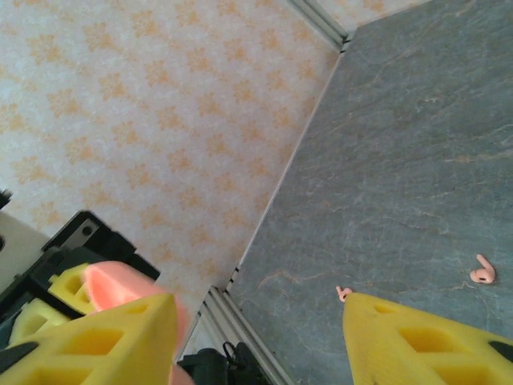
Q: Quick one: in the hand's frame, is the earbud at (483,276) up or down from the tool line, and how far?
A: 15.3 cm down
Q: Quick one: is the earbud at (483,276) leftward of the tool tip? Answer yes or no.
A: No
